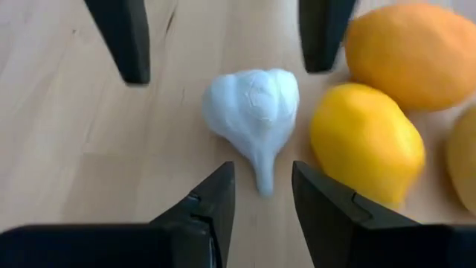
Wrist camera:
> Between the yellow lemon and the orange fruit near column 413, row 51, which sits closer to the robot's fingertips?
the yellow lemon
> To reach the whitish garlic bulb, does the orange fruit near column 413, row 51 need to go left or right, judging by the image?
left
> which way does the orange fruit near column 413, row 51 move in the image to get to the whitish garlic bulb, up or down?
down
